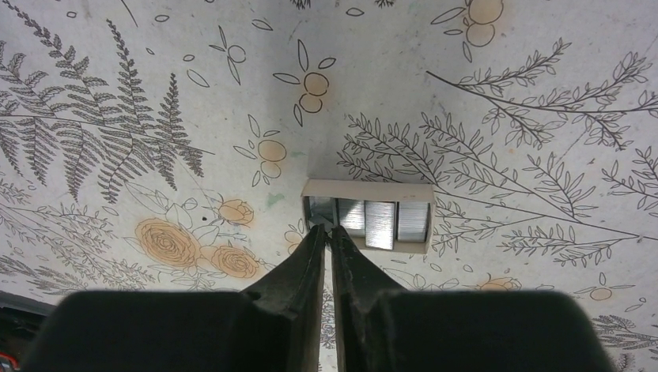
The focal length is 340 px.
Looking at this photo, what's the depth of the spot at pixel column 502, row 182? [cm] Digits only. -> 14.0
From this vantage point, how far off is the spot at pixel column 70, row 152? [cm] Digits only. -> 17.1
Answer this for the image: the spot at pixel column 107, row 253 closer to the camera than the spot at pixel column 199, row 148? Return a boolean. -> false
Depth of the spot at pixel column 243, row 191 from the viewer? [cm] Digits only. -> 16.7
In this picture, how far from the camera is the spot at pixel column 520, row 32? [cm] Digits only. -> 10.9
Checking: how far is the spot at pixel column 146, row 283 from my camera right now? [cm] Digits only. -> 22.8
